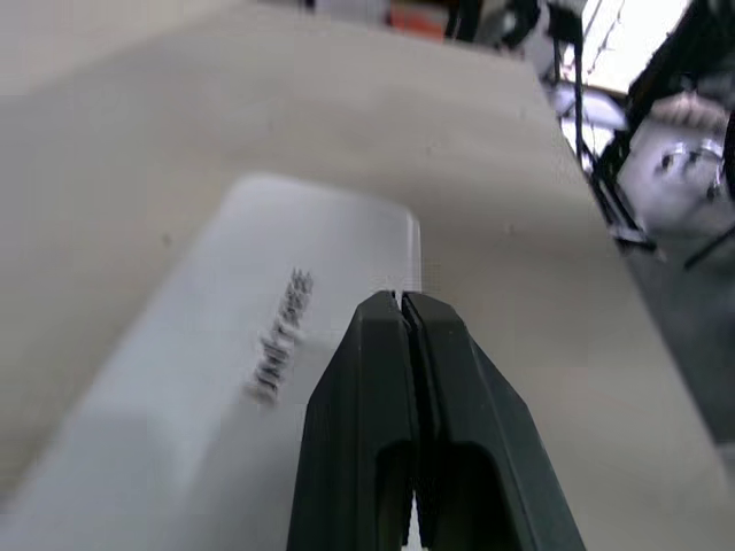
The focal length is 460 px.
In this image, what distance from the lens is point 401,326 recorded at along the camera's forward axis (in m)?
0.076

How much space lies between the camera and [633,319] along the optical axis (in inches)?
8.75

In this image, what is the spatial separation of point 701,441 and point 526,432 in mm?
158

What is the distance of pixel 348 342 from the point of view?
74mm

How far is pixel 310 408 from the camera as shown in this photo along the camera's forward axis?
68 mm

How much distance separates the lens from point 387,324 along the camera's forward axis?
0.248 ft

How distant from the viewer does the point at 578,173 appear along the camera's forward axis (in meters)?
0.347

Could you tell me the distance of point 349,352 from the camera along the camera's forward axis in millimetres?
71

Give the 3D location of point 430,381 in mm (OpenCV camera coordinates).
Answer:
(9, 15, 66)

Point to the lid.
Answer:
(231,346)

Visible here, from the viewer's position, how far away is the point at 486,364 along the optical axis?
0.233 ft

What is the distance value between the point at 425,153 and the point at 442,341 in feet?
0.856

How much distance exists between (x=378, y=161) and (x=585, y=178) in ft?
0.553

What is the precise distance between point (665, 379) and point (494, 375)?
6.68 inches

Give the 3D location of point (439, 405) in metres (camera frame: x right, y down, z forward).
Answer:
(0.010, 0.018, 0.063)
